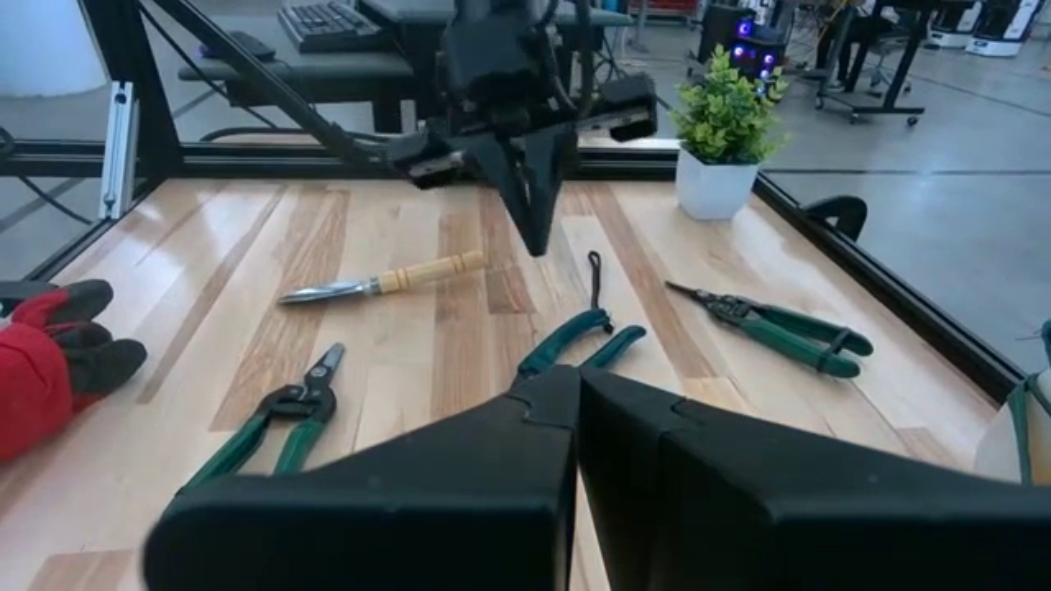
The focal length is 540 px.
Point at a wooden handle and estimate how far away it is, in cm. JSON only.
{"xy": [447, 268], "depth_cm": 46.3}
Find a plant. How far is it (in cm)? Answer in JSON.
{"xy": [725, 120], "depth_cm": 53.9}
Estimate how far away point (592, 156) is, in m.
0.716
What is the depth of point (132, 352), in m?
0.345
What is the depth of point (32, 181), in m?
0.608
